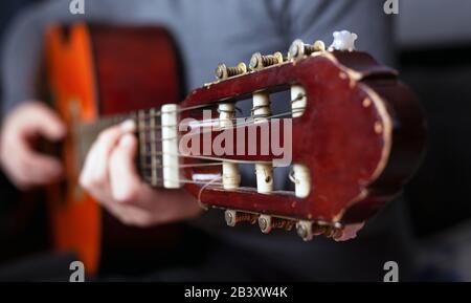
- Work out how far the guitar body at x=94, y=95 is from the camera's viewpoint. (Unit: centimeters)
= 128
